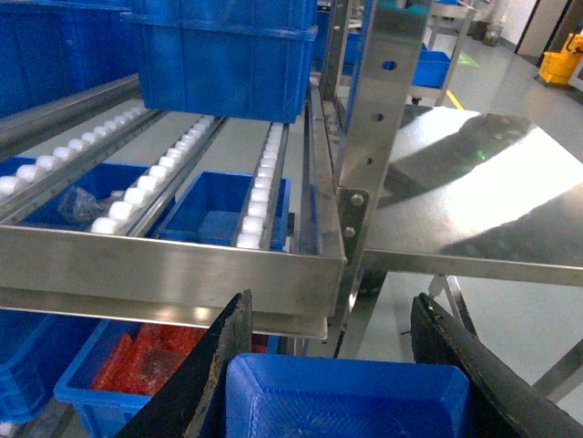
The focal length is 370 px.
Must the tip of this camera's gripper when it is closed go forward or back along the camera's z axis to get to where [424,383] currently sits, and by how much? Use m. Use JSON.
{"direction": "back", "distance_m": 0.032}

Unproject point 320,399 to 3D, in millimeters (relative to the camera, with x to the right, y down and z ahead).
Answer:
(3, 29, 63)

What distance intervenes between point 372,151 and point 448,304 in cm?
126.9

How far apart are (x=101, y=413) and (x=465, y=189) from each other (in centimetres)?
75.7

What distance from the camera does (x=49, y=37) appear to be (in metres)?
0.64

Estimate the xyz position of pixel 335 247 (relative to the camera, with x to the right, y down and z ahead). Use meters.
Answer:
(0.031, 0.017, 0.322)

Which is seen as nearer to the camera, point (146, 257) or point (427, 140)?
point (146, 257)

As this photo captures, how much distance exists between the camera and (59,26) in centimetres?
66.1

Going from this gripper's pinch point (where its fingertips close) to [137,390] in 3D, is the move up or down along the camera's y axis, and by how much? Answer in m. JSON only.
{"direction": "down", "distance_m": 0.274}

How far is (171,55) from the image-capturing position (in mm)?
669

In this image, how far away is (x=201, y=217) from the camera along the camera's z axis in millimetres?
1356

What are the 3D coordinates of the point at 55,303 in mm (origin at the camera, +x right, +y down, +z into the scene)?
(-229, 70, 343)

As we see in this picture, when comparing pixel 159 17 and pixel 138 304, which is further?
pixel 159 17

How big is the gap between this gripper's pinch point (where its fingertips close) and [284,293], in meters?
0.23

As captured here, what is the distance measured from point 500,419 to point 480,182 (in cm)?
74.9

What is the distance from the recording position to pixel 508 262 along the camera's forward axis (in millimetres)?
536

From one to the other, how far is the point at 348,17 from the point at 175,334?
2.755 ft

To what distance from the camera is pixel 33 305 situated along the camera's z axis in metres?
0.34

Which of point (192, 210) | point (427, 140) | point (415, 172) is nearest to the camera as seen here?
point (415, 172)

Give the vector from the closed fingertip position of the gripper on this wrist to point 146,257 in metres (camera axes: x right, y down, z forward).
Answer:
(-0.137, 0.002, 0.207)

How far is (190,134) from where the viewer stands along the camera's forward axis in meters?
0.62

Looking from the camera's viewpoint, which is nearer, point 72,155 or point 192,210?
point 72,155

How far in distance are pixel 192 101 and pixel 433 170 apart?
496mm

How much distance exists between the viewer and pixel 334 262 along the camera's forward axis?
309 millimetres

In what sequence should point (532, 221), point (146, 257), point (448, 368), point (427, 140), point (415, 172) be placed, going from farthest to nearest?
1. point (427, 140)
2. point (415, 172)
3. point (532, 221)
4. point (146, 257)
5. point (448, 368)

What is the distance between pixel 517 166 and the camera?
0.79 m

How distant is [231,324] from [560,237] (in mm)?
678
